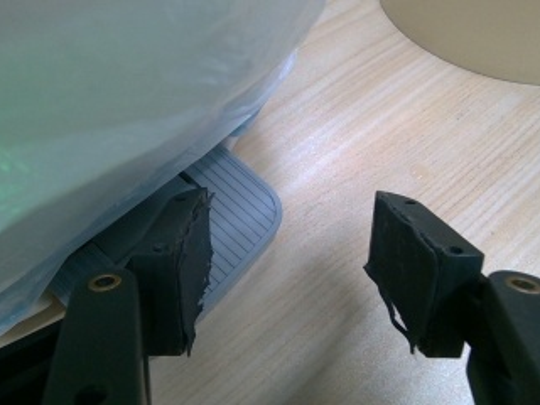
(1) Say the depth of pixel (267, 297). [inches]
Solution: 4.4 inches
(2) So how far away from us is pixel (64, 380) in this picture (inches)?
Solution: 1.8 inches
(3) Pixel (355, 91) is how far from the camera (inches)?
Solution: 6.6 inches
